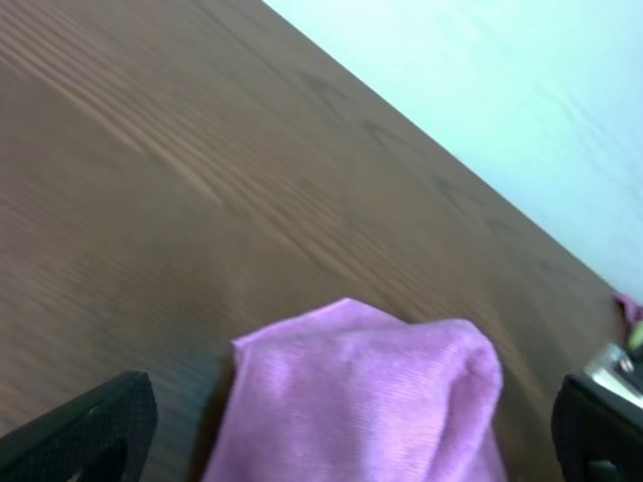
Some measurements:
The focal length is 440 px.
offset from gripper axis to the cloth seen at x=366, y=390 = right by 0.9 cm / down by 8.8 cm
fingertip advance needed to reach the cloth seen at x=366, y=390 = 9.0 cm
